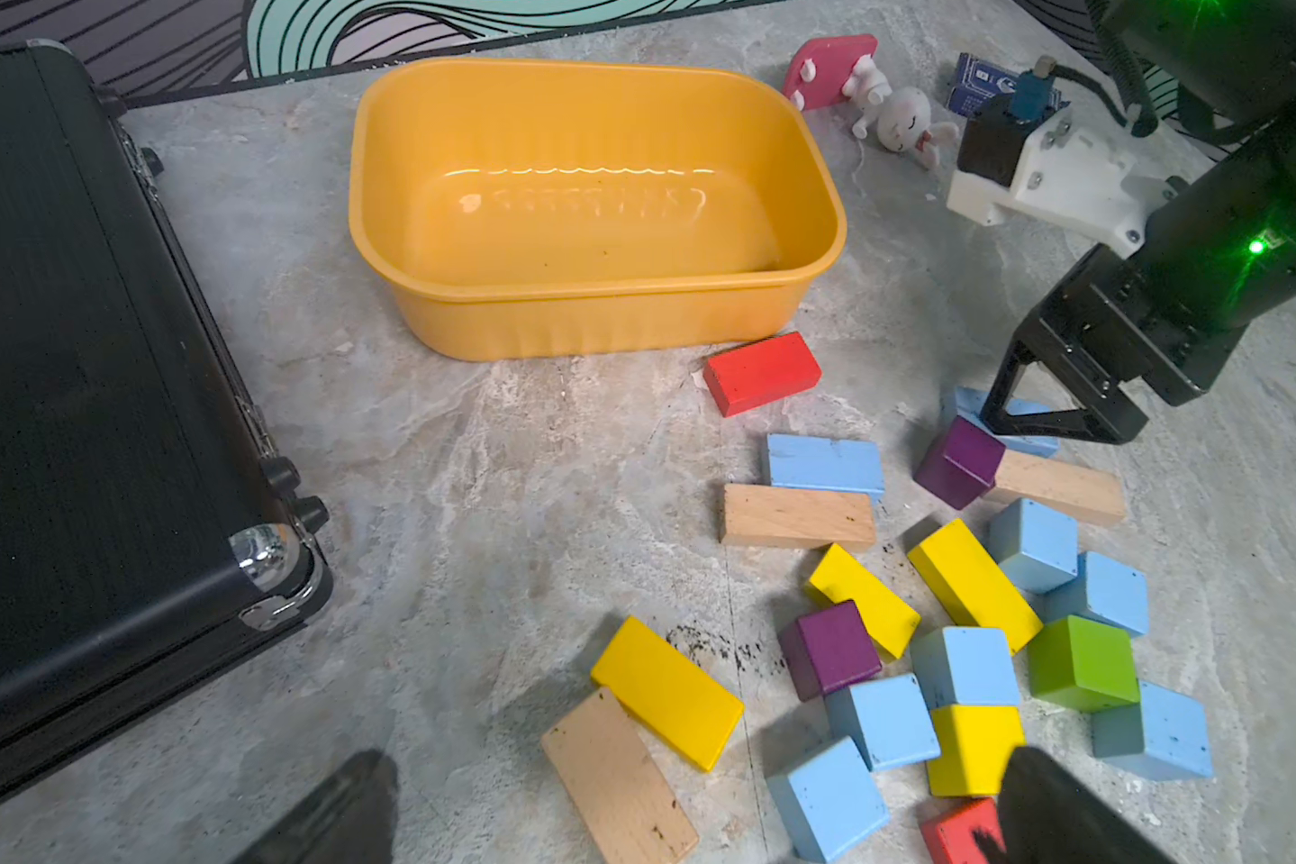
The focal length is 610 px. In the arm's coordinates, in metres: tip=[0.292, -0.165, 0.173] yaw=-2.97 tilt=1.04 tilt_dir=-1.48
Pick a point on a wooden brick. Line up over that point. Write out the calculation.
Wooden brick: pixel (614, 783)
Going straight down, the gripper lands at: (639, 803)
Offset right in the picture ≈ -0.009 m
Offset up in the picture ≈ 0.006 m
Picture right, in the arm's axes = (cos(yaw), sin(yaw)) = (cos(-2.97), sin(-2.97)) = (-0.985, -0.171)
Picture up, in the arm's axes = (-sin(yaw), cos(yaw)) = (0.171, -0.985)
Move = offset right * picture right + offset up * picture up = -0.009 * (-0.985, -0.171) + 0.006 * (0.171, -0.985) = (0.010, -0.004) m
Goal = tip + move = (0.292, -0.165) + (0.010, -0.004) = (0.302, -0.169) m
Length of the move = sqrt(0.010^2 + (-0.004)^2) = 0.011 m
Lined up to begin with (within 0.02 m)? 0.011 < 0.02, so yes
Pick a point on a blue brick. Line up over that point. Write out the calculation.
Blue brick: pixel (830, 805)
Going straight down, the gripper lands at: (639, 803)
Offset right in the picture ≈ 0.070 m
Offset up in the picture ≈ -0.001 m
Picture right, in the arm's axes = (cos(yaw), sin(yaw)) = (cos(-2.97), sin(-2.97)) = (-0.985, -0.171)
Picture up, in the arm's axes = (-sin(yaw), cos(yaw)) = (0.171, -0.985)
Move = offset right * picture right + offset up * picture up = 0.070 * (-0.985, -0.171) + (-0.001) * (0.171, -0.985) = (-0.069, -0.011) m
Goal = tip + move = (0.292, -0.165) + (-0.069, -0.011) = (0.223, -0.176) m
Length of the move = sqrt((-0.069)^2 + (-0.011)^2) = 0.070 m
Lined up to begin with (within 0.02 m)? 0.070 >= 0.02, so no
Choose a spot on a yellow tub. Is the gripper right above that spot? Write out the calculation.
Yellow tub: pixel (584, 208)
Going straight down, the gripper lands at: (639, 803)
Offset right in the picture ≈ -0.050 m
Offset up in the picture ≈ 0.305 m
Picture right, in the arm's axes = (cos(yaw), sin(yaw)) = (cos(-2.97), sin(-2.97)) = (-0.985, -0.171)
Picture up, in the arm's axes = (-sin(yaw), cos(yaw)) = (0.171, -0.985)
Move = offset right * picture right + offset up * picture up = -0.050 * (-0.985, -0.171) + 0.305 * (0.171, -0.985) = (0.101, -0.292) m
Goal = tip + move = (0.292, -0.165) + (0.101, -0.292) = (0.393, -0.457) m
Length of the move = sqrt(0.101^2 + (-0.292)^2) = 0.309 m
Lined up (within 0.02 m)? 0.309 >= 0.02, so no
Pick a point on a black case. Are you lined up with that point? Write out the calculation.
Black case: pixel (62, 464)
Going straight down, the gripper lands at: (639, 803)
Offset right in the picture ≈ -0.200 m
Offset up in the picture ≈ 0.088 m
Picture right, in the arm's axes = (cos(yaw), sin(yaw)) = (cos(-2.97), sin(-2.97)) = (-0.985, -0.171)
Picture up, in the arm's axes = (-sin(yaw), cos(yaw)) = (0.171, -0.985)
Move = offset right * picture right + offset up * picture up = -0.200 * (-0.985, -0.171) + 0.088 * (0.171, -0.985) = (0.212, -0.052) m
Goal = tip + move = (0.292, -0.165) + (0.212, -0.052) = (0.504, -0.217) m
Length of the move = sqrt(0.212^2 + (-0.052)^2) = 0.218 m
Lined up (within 0.02 m)? 0.218 >= 0.02, so no
